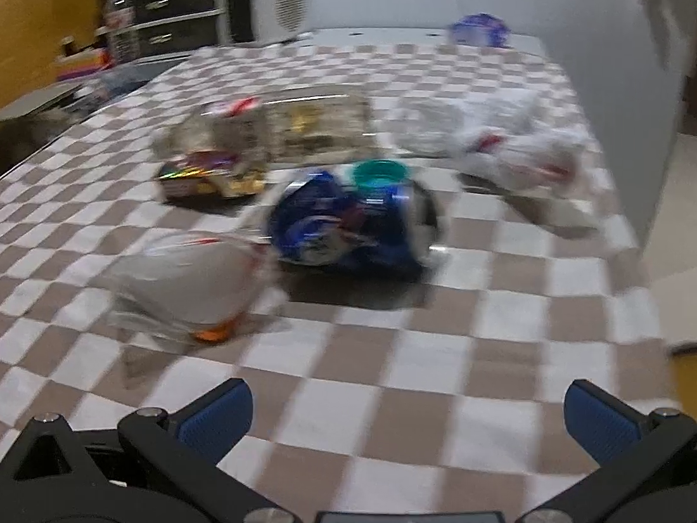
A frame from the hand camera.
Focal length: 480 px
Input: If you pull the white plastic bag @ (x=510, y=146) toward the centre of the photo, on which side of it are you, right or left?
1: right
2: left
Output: 2
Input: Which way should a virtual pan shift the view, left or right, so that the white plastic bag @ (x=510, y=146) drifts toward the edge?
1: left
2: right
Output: 1
